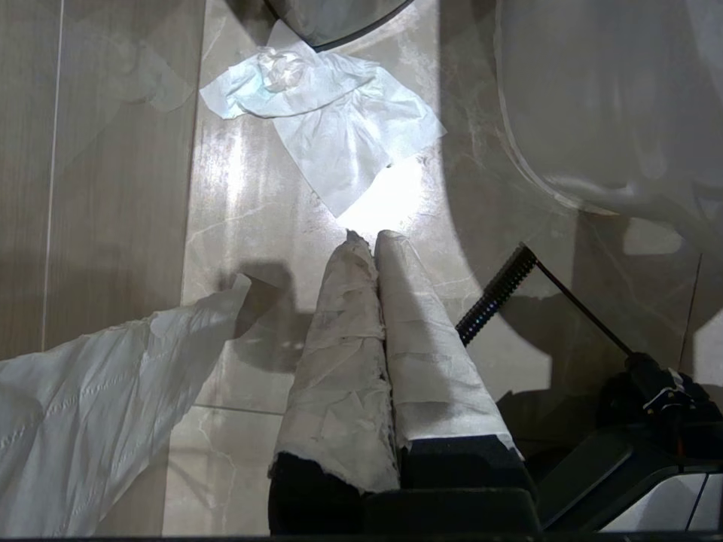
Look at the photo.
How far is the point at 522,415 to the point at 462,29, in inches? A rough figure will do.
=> roughly 19 inches
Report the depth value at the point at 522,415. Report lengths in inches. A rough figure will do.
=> roughly 25 inches
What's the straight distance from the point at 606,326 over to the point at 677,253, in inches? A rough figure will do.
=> roughly 5 inches
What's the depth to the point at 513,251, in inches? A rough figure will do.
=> roughly 24 inches
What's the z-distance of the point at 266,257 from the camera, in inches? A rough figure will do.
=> roughly 23 inches
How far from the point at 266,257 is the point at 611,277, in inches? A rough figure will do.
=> roughly 17 inches
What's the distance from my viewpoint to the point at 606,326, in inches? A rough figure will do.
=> roughly 25 inches
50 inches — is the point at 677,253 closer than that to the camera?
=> yes
